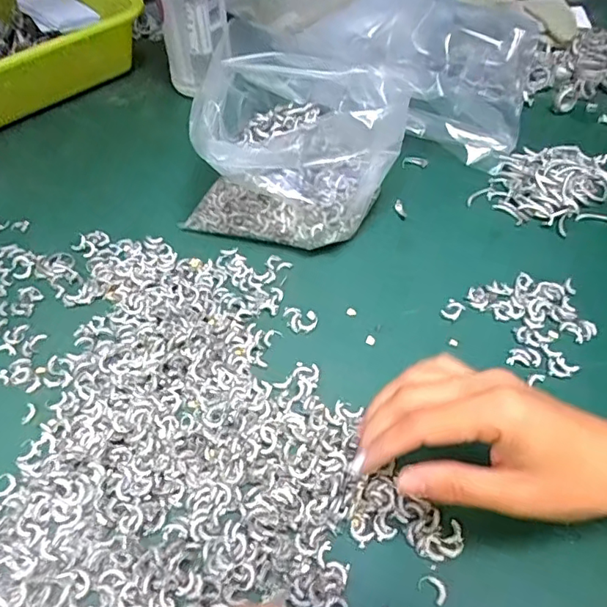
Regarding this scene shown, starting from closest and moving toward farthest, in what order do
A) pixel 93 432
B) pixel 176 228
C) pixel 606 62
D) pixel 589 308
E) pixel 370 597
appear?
1. pixel 370 597
2. pixel 93 432
3. pixel 589 308
4. pixel 176 228
5. pixel 606 62

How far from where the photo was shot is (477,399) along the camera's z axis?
0.255 m

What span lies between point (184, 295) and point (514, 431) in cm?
25.6

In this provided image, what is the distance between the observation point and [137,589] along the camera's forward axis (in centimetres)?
28.6

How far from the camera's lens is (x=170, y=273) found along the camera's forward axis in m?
0.427

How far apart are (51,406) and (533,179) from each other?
415mm

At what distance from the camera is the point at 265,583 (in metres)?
0.289

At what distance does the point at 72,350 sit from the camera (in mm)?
386

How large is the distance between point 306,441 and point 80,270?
230mm

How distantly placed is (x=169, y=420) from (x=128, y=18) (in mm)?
427

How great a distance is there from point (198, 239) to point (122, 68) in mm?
274

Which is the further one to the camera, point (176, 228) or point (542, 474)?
point (176, 228)

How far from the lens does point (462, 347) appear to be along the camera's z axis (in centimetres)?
38.3

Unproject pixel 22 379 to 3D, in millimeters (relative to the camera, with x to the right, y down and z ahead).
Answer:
(-189, 51, 372)

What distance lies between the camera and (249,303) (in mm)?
408

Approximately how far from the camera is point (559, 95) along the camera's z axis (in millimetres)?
563

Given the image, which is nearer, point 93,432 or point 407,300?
point 93,432

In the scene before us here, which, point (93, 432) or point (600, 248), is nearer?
point (93, 432)

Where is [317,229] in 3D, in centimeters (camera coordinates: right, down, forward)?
(1.1, -5.8, 42.9)

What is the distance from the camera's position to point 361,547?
0.989 feet

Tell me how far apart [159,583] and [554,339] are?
0.959 feet

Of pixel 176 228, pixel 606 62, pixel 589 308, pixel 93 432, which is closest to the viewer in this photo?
pixel 93 432

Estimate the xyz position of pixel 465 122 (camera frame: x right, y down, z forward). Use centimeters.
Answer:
(14.9, -16.6, 50.8)
